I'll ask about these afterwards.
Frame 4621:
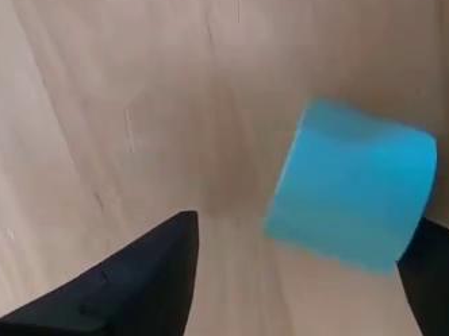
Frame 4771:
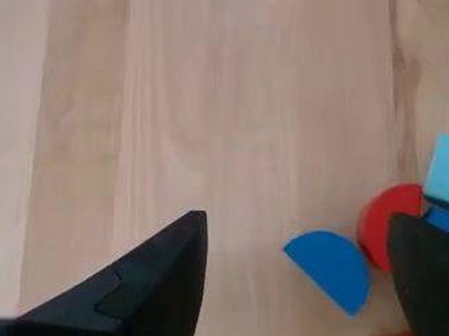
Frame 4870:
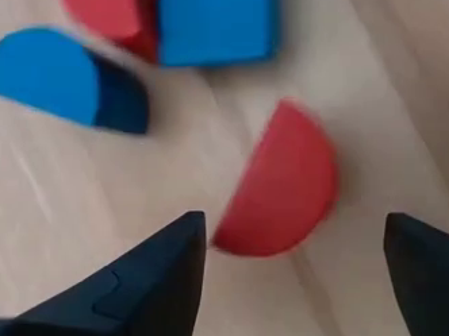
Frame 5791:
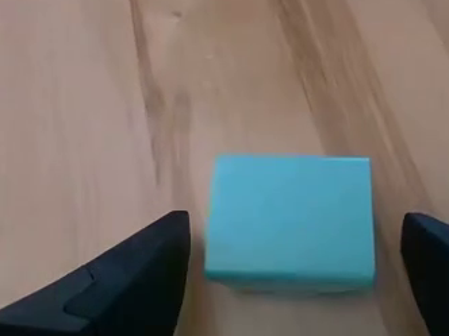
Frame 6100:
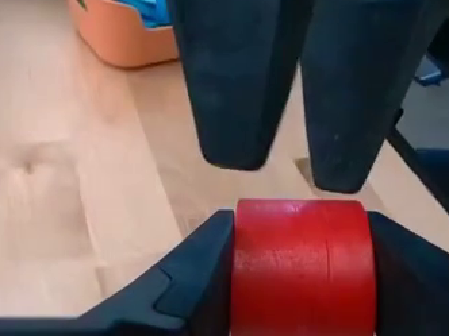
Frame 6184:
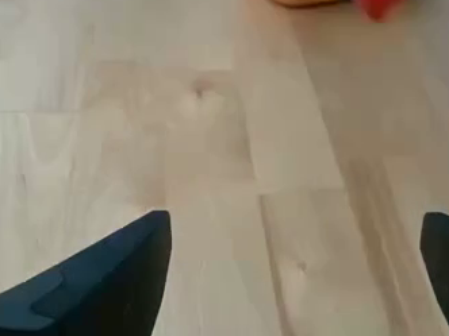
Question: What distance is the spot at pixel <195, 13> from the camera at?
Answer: Roughly 32.2 cm.

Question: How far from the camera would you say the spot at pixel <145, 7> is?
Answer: Roughly 32.4 cm.

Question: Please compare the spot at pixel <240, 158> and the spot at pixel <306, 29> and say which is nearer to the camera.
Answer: The spot at pixel <240, 158>.

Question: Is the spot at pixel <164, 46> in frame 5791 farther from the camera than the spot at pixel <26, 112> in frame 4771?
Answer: Nope.

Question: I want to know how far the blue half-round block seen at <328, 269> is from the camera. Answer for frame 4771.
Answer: Roughly 17.3 cm.

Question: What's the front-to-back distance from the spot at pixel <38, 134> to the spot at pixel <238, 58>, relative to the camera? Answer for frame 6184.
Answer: Roughly 4.9 cm.

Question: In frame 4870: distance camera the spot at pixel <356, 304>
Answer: Roughly 12.0 cm.

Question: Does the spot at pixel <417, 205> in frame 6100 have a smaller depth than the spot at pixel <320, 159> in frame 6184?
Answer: Nope.

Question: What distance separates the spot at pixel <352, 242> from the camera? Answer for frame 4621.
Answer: Roughly 8.8 cm.

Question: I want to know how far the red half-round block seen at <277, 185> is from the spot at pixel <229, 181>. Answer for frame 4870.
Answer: Roughly 2.9 cm.

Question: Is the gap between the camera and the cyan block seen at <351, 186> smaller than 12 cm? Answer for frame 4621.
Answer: Yep.

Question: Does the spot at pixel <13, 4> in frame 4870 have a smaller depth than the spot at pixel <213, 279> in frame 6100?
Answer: Nope.

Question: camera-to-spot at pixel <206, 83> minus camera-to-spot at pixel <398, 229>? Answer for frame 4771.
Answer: Roughly 13.3 cm.

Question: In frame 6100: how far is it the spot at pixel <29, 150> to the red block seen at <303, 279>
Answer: Roughly 23.2 cm.

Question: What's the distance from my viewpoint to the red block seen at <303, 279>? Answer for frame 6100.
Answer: Roughly 8.9 cm.

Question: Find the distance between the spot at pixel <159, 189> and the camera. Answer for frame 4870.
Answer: Roughly 13.8 cm.

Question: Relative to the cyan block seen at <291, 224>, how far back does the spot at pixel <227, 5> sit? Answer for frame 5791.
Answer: Roughly 5.4 cm.

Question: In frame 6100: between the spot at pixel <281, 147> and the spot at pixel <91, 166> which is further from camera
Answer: The spot at pixel <281, 147>.

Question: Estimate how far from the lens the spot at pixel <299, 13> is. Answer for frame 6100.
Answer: Roughly 6.9 cm.

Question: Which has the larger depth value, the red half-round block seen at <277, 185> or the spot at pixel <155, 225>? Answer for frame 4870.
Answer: The spot at pixel <155, 225>.

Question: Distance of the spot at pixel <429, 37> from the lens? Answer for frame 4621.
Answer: Roughly 8.9 cm.

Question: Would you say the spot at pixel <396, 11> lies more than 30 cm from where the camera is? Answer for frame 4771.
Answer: Nope.

